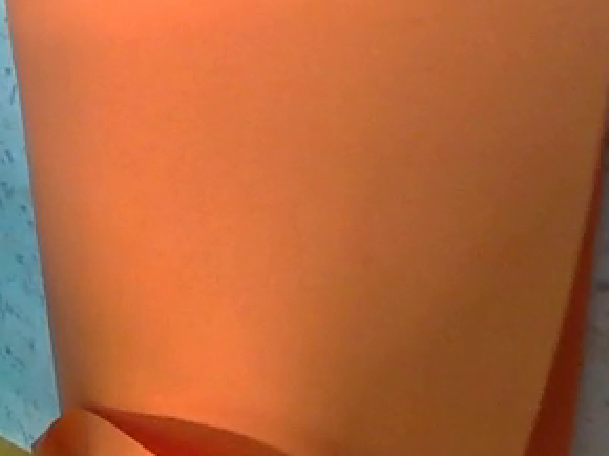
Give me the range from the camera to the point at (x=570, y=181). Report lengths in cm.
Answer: It's roughly 7.8 centimeters from the lens.
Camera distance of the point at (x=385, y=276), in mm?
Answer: 92 millimeters from the camera.
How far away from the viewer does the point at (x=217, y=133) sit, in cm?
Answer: It's about 10.7 centimeters away.
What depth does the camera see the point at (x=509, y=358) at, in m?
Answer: It's about 0.084 meters away.
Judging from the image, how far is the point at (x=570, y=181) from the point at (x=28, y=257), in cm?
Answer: 10.3 centimeters
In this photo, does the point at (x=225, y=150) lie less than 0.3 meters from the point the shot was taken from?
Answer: yes
